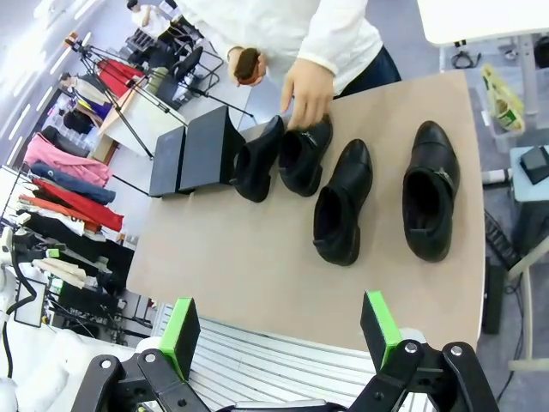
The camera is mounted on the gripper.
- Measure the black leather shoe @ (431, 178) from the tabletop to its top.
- 103 mm
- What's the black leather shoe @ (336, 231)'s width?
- 82 mm
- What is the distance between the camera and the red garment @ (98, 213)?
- 2002 mm
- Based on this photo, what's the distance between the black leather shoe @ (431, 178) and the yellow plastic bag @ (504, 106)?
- 1069 mm
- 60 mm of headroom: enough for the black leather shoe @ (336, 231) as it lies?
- No
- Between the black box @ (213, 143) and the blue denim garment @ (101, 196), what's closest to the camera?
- The black box
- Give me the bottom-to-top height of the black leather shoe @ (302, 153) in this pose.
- 91 mm
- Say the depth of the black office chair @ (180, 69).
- 3770 mm
